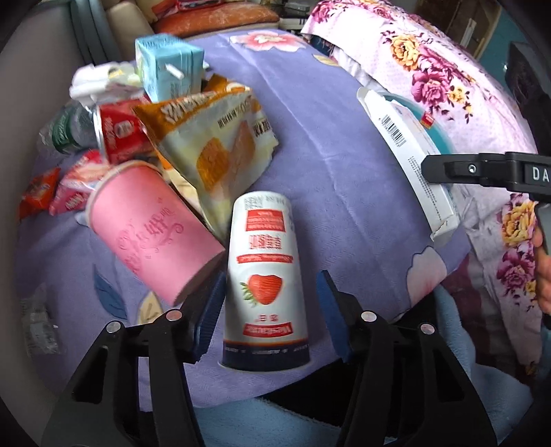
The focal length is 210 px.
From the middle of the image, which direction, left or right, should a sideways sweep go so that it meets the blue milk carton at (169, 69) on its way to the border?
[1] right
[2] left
2
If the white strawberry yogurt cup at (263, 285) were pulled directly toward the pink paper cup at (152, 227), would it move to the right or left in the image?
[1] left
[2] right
1
